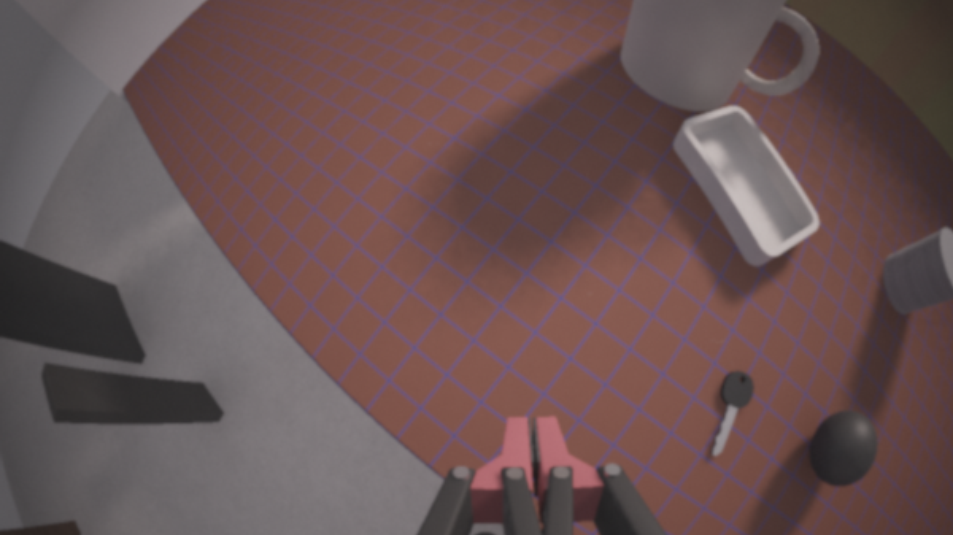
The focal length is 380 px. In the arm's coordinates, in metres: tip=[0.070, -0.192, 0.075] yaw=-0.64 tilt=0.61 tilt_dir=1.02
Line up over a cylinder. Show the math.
Cylinder: pixel (922, 273)
Where the gripper would land if lowered straight down: (529, 423)
Gap right in the image ~ 0.259 m
Gap up in the image ~ 0.071 m
Image right, in the arm's axes = (cos(yaw), sin(yaw)) = (cos(-0.64), sin(-0.64)) = (0.802, -0.597)
Image up, in the arm's axes = (-sin(yaw), cos(yaw)) = (0.597, 0.802)
Move = gap right * image right + gap up * image up = 0.259 * (0.802, -0.597) + 0.071 * (0.597, 0.802) = (0.250, -0.098) m
Target = tip + move = (0.070, -0.192) + (0.250, -0.098) = (0.320, -0.290) m
Distance to move = sqrt(0.250**2 + (-0.098)**2) = 0.269 m
Already lined up (within 0.02 m)? 0.269 >= 0.02, so no
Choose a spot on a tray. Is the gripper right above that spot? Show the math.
Tray: pixel (748, 181)
Where the gripper would land if lowered straight down: (529, 423)
Gap right in the image ~ 0.138 m
Gap up in the image ~ 0.136 m
Image right, in the arm's axes = (cos(yaw), sin(yaw)) = (cos(-0.64), sin(-0.64)) = (0.802, -0.597)
Image up, in the arm's axes = (-sin(yaw), cos(yaw)) = (0.597, 0.802)
Move = gap right * image right + gap up * image up = 0.138 * (0.802, -0.597) + 0.136 * (0.597, 0.802) = (0.192, 0.027) m
Target = tip + move = (0.070, -0.192) + (0.192, 0.027) = (0.262, -0.165) m
Distance to move = sqrt(0.192**2 + 0.027**2) = 0.194 m
Lined up (within 0.02 m)? 0.194 >= 0.02, so no
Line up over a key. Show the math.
Key: pixel (733, 400)
Where the gripper would land if lowered straight down: (529, 423)
Gap right in the image ~ 0.105 m
Gap up in the image ~ 0.007 m
Image right, in the arm's axes = (cos(yaw), sin(yaw)) = (cos(-0.64), sin(-0.64)) = (0.802, -0.597)
Image up, in the arm's axes = (-sin(yaw), cos(yaw)) = (0.597, 0.802)
Move = gap right * image right + gap up * image up = 0.105 * (0.802, -0.597) + 0.007 * (0.597, 0.802) = (0.088, -0.057) m
Target = tip + move = (0.070, -0.192) + (0.088, -0.057) = (0.158, -0.249) m
Distance to move = sqrt(0.088**2 + (-0.057)**2) = 0.105 m
Already lined up (within 0.02 m)? 0.105 >= 0.02, so no
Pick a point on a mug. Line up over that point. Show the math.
Mug: pixel (707, 18)
Where the gripper would land if lowered straight down: (529, 423)
Gap right in the image ~ 0.095 m
Gap up in the image ~ 0.194 m
Image right, in the arm's axes = (cos(yaw), sin(yaw)) = (cos(-0.64), sin(-0.64)) = (0.802, -0.597)
Image up, in the arm's axes = (-sin(yaw), cos(yaw)) = (0.597, 0.802)
Move = gap right * image right + gap up * image up = 0.095 * (0.802, -0.597) + 0.194 * (0.597, 0.802) = (0.192, 0.099) m
Target = tip + move = (0.070, -0.192) + (0.192, 0.099) = (0.262, -0.093) m
Distance to move = sqrt(0.192**2 + 0.099**2) = 0.216 m
Already lined up (within 0.02 m)? 0.216 >= 0.02, so no
